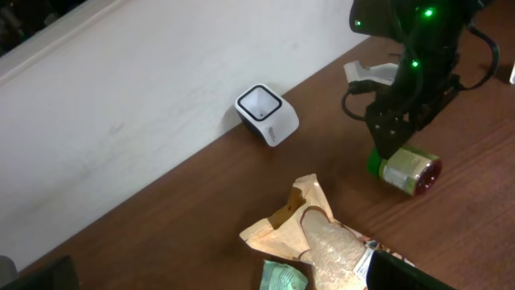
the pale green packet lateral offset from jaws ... right by 8.2 centimeters
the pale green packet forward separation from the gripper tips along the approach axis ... 22.5 centimeters
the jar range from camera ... 40.6 centimeters
